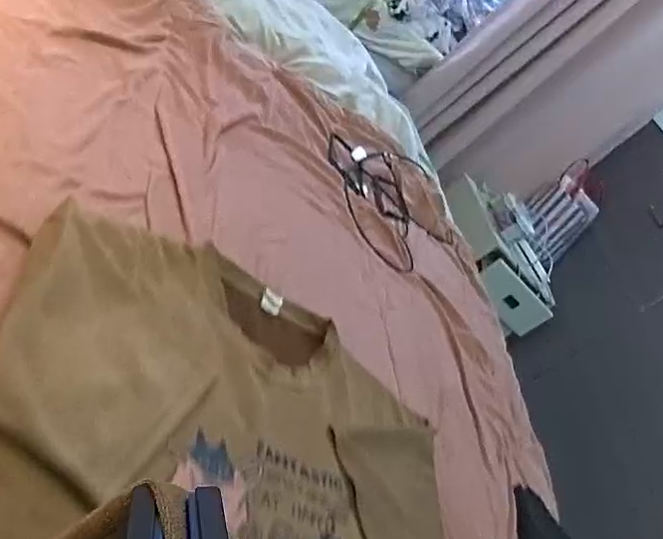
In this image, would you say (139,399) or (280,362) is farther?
(280,362)

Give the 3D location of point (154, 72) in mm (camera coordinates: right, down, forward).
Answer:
(-229, -277, 792)

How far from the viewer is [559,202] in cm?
204.9

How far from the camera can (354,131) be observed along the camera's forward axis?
117.0cm

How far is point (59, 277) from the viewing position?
1.358ft

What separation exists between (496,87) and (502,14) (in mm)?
245

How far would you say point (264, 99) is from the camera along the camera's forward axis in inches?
38.89

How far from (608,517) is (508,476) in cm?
102.9

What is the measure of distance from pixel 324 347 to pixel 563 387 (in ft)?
5.07

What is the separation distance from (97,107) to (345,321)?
1.299ft

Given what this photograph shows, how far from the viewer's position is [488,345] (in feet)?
3.72

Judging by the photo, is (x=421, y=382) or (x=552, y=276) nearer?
(x=421, y=382)

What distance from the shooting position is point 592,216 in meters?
2.10

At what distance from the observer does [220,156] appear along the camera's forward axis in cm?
78.3

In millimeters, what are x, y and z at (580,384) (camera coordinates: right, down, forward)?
(852, 347, 1916)

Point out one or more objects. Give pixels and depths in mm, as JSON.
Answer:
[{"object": "tan T-shirt", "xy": [126, 372], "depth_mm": 424}]

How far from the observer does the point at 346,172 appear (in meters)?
1.07

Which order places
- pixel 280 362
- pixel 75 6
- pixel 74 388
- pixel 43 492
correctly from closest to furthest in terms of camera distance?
pixel 43 492, pixel 74 388, pixel 280 362, pixel 75 6
